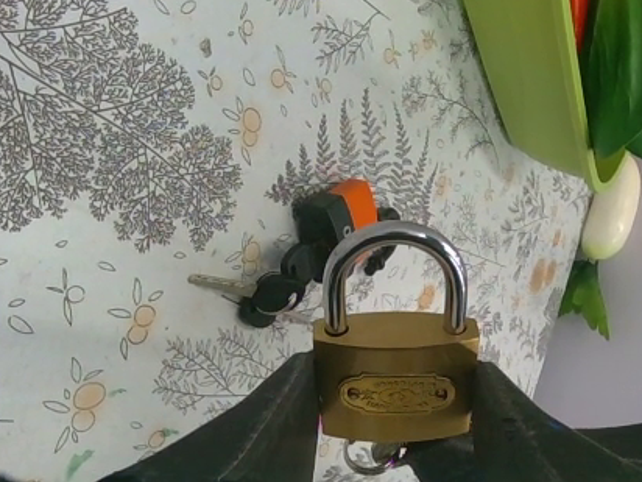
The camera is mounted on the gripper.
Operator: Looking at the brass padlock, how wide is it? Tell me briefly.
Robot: The estimated width of the brass padlock is 3.7 cm.
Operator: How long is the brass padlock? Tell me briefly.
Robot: Tip to tip, the brass padlock measures about 5.3 cm.
